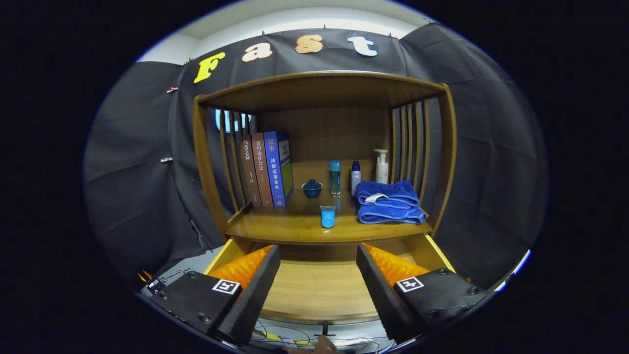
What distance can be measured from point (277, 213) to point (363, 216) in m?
0.25

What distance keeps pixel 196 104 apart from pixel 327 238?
455 mm

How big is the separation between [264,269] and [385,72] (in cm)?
120.8

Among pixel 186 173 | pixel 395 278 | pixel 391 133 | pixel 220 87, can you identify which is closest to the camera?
pixel 395 278

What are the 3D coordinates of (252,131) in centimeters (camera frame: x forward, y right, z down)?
(57.2, -25.8, -24.0)

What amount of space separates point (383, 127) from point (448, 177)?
0.39 meters

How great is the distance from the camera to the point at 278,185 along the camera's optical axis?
1.642 feet

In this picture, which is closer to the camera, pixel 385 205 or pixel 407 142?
pixel 385 205

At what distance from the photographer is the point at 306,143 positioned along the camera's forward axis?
0.62 metres

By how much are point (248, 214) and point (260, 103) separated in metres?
0.38

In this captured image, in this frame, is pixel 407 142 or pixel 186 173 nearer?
pixel 407 142

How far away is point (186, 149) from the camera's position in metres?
0.87

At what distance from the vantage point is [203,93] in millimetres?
758

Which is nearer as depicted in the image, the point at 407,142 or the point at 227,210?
the point at 407,142

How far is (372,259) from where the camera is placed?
104 millimetres

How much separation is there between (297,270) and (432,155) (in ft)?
3.17

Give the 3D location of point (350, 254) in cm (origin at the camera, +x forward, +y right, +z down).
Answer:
(42.3, 9.6, 23.9)

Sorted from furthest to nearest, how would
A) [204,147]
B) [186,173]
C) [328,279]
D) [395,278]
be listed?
[186,173] > [328,279] > [204,147] > [395,278]

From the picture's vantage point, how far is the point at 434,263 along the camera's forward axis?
0.816 ft

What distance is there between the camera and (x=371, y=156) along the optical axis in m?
0.61

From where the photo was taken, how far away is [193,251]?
1008 mm

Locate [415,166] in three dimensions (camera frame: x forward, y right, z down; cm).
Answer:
(40.9, 28.9, -5.7)

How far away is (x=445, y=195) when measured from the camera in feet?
0.87
